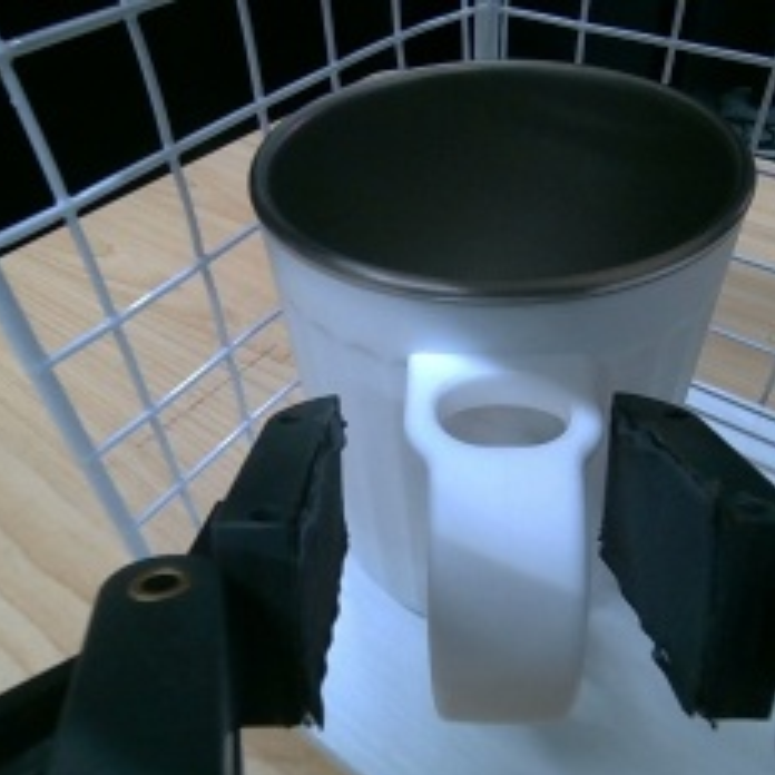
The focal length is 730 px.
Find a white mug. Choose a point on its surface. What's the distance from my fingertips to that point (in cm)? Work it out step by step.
Where the fingertips would meet: at (473, 456), depth ≈ 11.2 cm
White mug: at (399, 175), depth ≈ 15.2 cm
Forward = object depth − fingertip depth = 15.2 − 11.2 = 4.0 cm
Right of the fingertips ≈ -1.2 cm
Down from the fingertips ≈ -5.6 cm
Total distance = √(forward² + right² + down²) = √(4.0² + (-1.2)² + (-5.6)²) = 7.0 cm
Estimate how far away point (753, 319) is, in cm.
26.8
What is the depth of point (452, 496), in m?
0.086
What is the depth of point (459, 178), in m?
0.152
